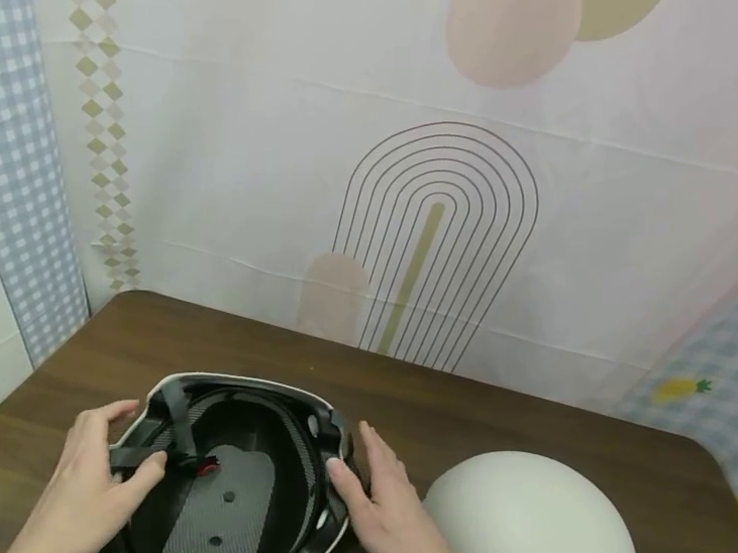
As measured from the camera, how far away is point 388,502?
40.2cm

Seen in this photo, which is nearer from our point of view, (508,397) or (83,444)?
(83,444)

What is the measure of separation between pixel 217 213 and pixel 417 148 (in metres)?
0.299

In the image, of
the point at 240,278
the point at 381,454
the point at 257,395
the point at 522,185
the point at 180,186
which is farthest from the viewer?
the point at 240,278

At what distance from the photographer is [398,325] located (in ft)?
2.503

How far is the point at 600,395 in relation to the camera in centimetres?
77.1

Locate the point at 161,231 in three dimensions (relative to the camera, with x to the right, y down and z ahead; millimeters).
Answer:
(-314, -76, 715)

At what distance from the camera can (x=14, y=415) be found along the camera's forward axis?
0.560 metres

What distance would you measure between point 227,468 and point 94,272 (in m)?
0.412

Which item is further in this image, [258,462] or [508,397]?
[508,397]

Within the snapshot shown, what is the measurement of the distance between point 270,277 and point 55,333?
30.8 centimetres

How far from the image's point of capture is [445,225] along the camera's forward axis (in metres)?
0.651

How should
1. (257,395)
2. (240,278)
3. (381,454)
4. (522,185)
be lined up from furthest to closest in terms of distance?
(240,278) → (522,185) → (257,395) → (381,454)

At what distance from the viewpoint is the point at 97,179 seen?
636mm

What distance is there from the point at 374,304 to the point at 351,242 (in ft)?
0.394

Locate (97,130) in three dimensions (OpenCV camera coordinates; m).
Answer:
(-0.341, -0.203, 0.597)

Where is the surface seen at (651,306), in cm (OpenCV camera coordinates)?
(37.4, 4.4, 65.9)

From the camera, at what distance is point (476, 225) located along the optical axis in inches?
25.23

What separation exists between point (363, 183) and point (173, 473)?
43.1 cm

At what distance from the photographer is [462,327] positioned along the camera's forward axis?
2.424ft

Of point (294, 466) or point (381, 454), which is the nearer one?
point (381, 454)

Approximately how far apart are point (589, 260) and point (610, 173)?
0.126 meters

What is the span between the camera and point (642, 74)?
0.508 m
